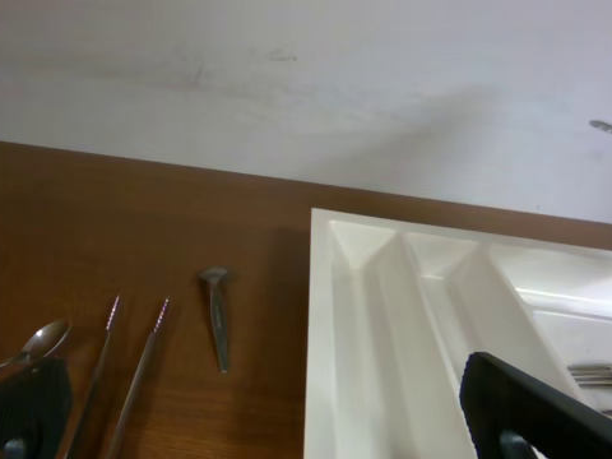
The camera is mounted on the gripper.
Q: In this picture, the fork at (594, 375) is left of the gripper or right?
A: right
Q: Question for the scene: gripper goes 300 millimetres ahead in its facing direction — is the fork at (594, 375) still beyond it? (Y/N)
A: N.
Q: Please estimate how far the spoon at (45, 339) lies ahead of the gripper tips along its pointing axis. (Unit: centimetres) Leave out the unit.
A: 16.7
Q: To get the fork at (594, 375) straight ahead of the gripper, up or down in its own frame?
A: down
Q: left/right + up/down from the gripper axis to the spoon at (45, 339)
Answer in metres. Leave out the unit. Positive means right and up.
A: (-0.166, -0.135)
